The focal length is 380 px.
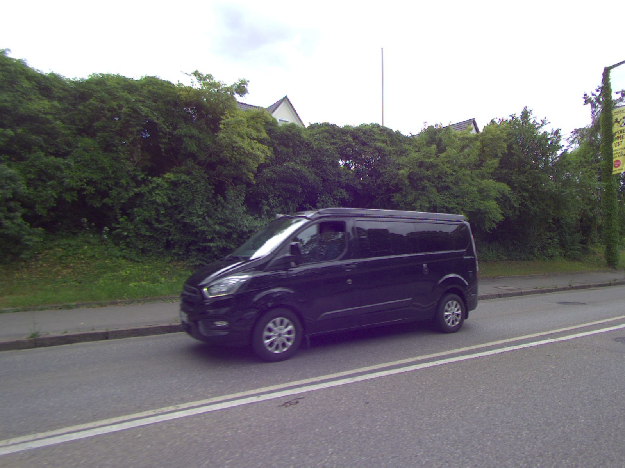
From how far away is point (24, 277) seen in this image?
9.24 meters

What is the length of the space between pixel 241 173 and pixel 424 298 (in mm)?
7845

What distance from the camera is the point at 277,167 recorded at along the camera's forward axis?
12.9 m

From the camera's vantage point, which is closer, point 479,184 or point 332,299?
point 332,299

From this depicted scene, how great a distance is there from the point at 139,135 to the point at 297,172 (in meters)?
4.93

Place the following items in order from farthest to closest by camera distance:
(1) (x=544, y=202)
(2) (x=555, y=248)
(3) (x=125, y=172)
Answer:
(2) (x=555, y=248)
(1) (x=544, y=202)
(3) (x=125, y=172)

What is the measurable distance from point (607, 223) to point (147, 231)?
22.7 metres

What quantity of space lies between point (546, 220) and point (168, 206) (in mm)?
18230

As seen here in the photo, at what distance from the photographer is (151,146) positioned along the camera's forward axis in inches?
492

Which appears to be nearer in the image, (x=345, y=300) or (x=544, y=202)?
(x=345, y=300)

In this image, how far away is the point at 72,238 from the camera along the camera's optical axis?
1043 centimetres

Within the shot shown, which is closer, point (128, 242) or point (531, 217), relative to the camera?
point (128, 242)

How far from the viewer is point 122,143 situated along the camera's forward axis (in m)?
11.1

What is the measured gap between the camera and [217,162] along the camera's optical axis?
12281 millimetres

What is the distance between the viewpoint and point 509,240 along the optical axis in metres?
19.5

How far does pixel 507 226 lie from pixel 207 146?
15661mm

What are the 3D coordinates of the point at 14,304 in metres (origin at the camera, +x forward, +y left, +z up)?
(7.90, 5.87, -1.34)

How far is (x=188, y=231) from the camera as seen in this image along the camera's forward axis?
1173cm

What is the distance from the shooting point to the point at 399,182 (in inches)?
555

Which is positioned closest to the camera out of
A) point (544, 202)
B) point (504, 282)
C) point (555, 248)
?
point (504, 282)

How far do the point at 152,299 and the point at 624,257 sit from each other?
2812 centimetres

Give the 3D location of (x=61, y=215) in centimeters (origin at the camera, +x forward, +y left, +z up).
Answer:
(1106, 696, 48)

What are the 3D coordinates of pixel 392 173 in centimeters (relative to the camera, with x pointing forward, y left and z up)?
(1405, -296, 216)
